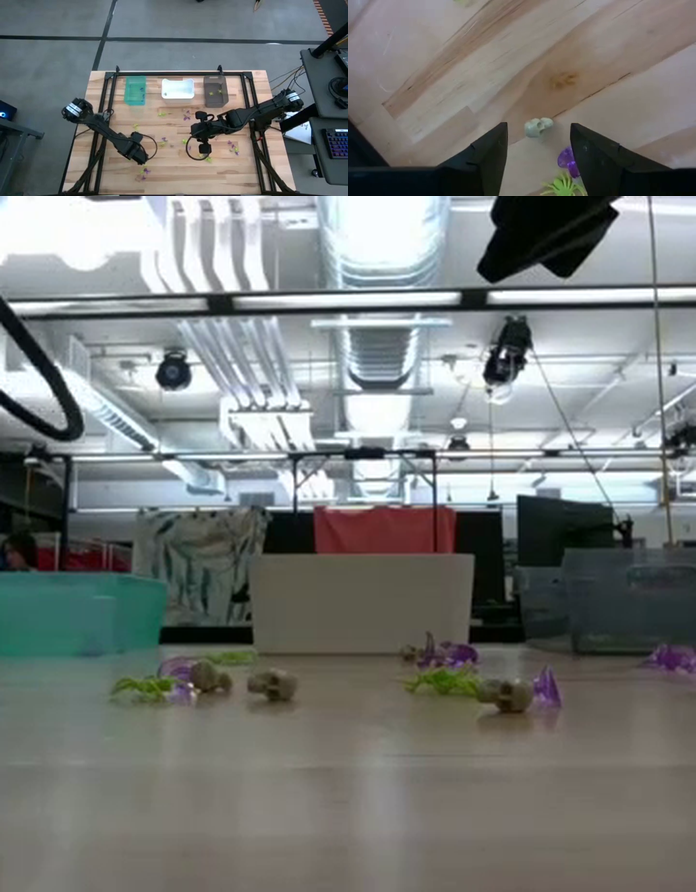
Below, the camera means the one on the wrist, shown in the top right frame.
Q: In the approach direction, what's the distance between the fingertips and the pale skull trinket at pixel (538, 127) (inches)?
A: Looks like 0.5 inches.
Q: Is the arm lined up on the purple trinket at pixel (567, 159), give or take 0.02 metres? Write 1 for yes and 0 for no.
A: 0
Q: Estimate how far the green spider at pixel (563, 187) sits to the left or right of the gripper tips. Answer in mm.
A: Should be 20 millimetres to the right.
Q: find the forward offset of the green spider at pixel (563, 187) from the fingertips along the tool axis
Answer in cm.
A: 0.7 centimetres along the approach axis.
